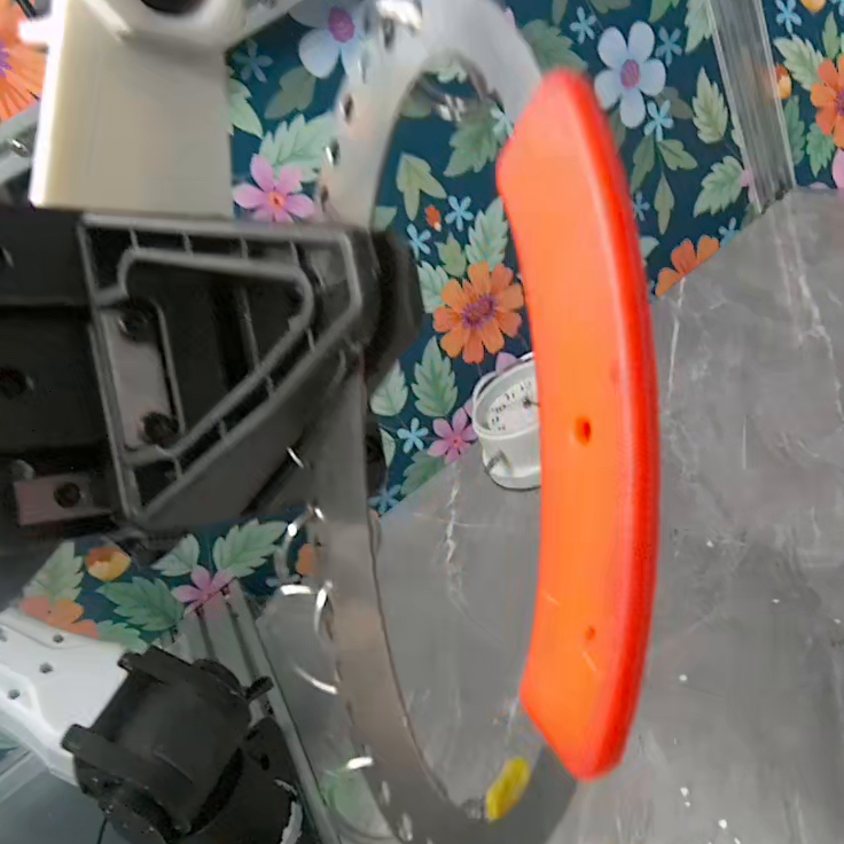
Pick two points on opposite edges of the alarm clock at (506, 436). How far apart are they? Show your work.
Physical span ≈ 11.1 cm
Edge pixels: (500, 371), (511, 489)
Apparent span = sqrt((511 - 500)^2 + (489 - 371)^2) = 119 px
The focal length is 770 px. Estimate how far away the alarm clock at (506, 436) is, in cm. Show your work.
Distance from the camera = focal length * physical span / apparent span = 770 * 11.1 / 119 = 71.8 cm
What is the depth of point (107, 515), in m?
0.181
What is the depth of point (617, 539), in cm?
9.0
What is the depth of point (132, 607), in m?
0.735
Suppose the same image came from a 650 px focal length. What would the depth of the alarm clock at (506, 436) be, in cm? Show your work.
Distance from the camera = focal length * physical span / apparent span = 650 * 11.1 / 119 = 60.6 cm
